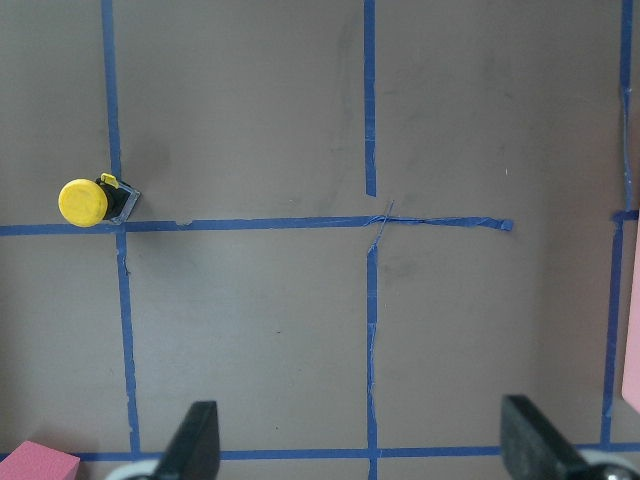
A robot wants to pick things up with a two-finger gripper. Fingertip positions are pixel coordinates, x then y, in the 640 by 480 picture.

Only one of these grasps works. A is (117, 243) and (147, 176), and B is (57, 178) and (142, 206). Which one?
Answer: B

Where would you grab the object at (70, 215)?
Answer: [[76, 233], [119, 169]]

